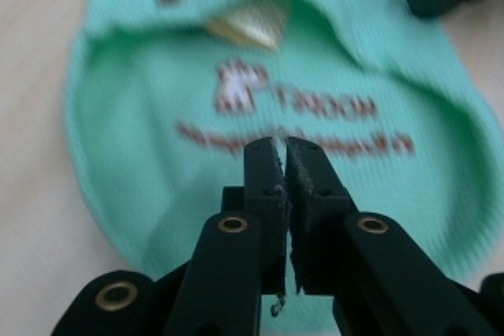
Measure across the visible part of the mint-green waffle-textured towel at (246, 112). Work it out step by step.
Actual span ~ 17.0 cm
Endpoints: (66, 112), (491, 112)
Span in the image = 491 - 66 = 425 px
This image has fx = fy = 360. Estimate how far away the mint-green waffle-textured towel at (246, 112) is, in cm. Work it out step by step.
Distance = focal length * actual span / span in the image = 360 * 17.0 / 425 = 14.4 cm
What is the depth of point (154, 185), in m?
0.132
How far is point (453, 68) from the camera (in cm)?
15.6
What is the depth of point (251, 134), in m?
0.142
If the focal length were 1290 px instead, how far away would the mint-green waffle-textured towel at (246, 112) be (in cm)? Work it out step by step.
Distance = focal length * actual span / span in the image = 1290 * 17.0 / 425 = 51.6 cm
